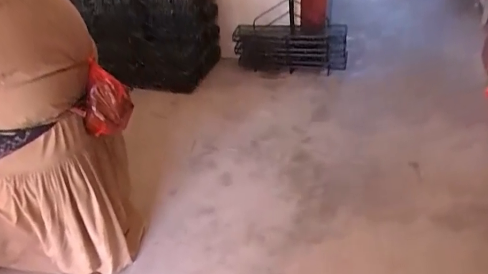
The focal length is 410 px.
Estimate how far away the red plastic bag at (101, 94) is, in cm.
112.5
